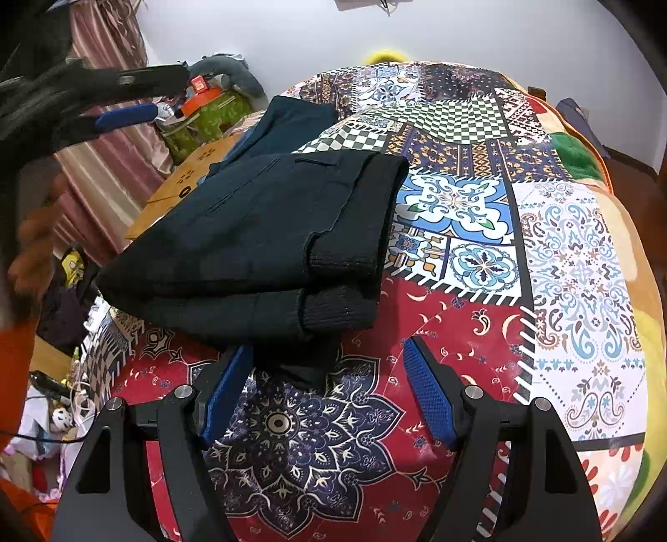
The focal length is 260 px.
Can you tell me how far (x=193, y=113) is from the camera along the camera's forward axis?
3.968ft

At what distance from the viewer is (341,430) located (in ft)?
0.37

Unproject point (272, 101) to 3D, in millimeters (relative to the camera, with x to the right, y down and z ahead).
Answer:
(-137, -456, 549)

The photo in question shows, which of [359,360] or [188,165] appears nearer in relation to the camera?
[359,360]

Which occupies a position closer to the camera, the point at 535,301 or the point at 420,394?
the point at 420,394

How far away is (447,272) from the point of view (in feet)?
0.59

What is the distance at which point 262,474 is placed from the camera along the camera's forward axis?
93mm

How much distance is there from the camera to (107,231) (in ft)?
3.85

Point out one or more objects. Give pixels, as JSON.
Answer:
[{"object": "smooth printed cloth bedspread", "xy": [575, 267]}, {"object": "pants", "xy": [259, 234]}]

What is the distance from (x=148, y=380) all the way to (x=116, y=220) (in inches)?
66.81

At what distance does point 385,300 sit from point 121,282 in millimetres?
187

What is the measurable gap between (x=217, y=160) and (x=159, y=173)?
1.15 metres

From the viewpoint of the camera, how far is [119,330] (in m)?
0.17

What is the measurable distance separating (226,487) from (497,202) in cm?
32.1

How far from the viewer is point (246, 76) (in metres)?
1.26

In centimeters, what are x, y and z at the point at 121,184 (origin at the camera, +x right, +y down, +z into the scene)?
(-133.5, -60.4, 121.2)

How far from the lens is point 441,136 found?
37.0cm

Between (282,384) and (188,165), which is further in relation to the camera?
(188,165)
